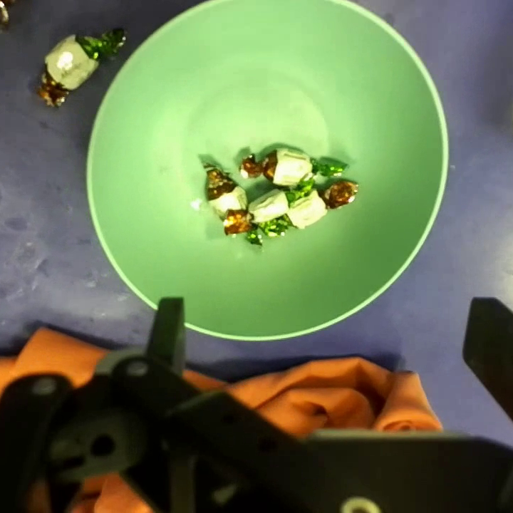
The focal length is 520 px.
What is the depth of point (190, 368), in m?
0.367
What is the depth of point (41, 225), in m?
0.314
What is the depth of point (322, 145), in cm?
30.6
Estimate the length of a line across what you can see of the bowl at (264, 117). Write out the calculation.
Actual span ≈ 17.0 cm
Edge pixels: (86, 170), (447, 170)
Apparent span = 447 - 86 = 361 px
